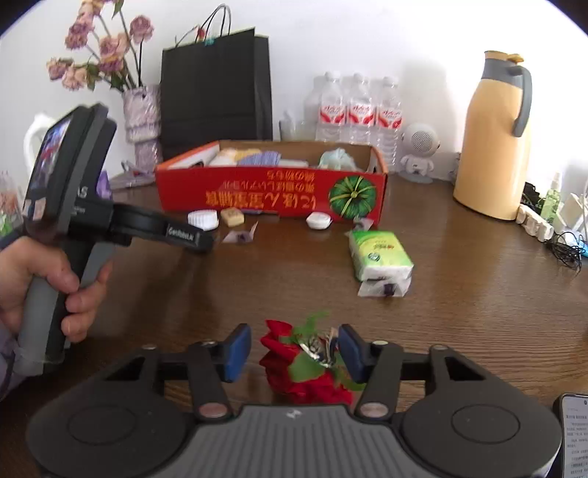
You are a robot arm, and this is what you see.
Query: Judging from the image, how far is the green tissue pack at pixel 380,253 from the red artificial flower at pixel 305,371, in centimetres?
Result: Around 16.2 centimetres
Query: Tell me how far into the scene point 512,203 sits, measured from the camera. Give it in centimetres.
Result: Around 36.8 centimetres
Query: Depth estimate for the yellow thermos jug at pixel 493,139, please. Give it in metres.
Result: Around 0.333 metres
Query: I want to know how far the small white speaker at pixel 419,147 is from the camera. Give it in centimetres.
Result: Around 50.3 centimetres
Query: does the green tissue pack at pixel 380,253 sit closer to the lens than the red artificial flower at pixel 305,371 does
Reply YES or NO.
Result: NO
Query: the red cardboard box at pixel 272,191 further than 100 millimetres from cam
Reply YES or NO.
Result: YES
